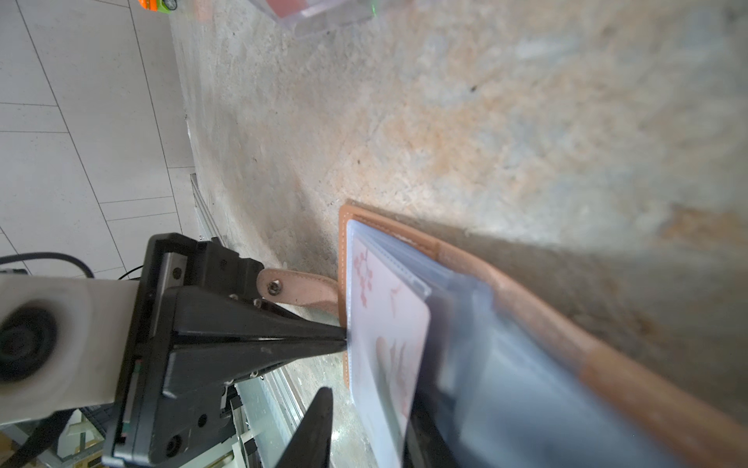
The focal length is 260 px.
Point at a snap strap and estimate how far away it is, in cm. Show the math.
Pixel: (283, 290)
Endpoints: (295, 305), (303, 272)
Apparent span = sqrt((303 - 295)^2 + (305 - 272)^2) = 34 px
Actual span ≈ 2.0 cm
Depth = focal length * actual span / apparent span = 260 * 2.0 / 34 = 15.3 cm
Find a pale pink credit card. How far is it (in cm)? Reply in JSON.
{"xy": [388, 324], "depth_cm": 8.9}
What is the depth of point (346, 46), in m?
0.100
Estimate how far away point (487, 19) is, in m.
0.061
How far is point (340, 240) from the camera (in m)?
0.129
